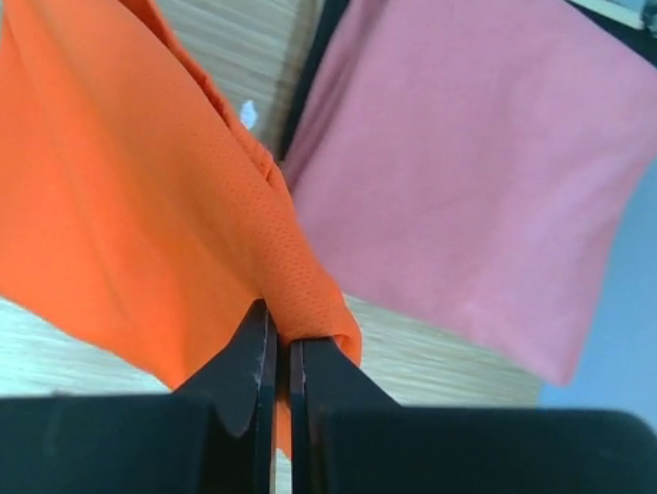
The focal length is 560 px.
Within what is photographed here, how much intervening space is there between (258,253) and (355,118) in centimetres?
19.8

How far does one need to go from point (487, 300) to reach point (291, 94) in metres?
0.178

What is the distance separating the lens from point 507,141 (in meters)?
0.341

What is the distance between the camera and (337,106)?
30.6 centimetres

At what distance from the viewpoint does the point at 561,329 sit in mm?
377

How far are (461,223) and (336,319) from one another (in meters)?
0.235

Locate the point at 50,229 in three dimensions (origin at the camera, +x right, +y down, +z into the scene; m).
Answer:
(-0.142, -0.009, 0.279)

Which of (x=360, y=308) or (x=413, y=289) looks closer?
(x=413, y=289)

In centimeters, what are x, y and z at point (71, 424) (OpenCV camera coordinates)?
(-1.5, 1.1, 3.3)

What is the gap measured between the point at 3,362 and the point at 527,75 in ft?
1.144

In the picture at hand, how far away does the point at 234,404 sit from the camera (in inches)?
3.01

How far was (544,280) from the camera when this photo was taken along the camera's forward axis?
36.5 cm

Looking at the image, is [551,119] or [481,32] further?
[551,119]

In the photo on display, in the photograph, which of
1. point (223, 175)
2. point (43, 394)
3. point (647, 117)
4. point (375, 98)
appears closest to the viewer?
point (223, 175)

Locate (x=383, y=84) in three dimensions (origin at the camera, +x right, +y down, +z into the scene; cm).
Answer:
(3.0, -8.9, 30.9)

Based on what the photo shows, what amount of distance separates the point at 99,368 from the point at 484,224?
0.812ft

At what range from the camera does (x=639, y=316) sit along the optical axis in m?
0.462

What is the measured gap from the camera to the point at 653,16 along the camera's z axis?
49.2cm

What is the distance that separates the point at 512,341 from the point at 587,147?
0.434 feet

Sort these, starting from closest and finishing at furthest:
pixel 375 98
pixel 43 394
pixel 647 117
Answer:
pixel 375 98
pixel 43 394
pixel 647 117

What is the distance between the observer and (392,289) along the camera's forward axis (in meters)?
0.333

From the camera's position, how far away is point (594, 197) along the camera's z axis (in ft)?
1.234

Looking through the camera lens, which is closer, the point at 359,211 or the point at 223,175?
the point at 223,175
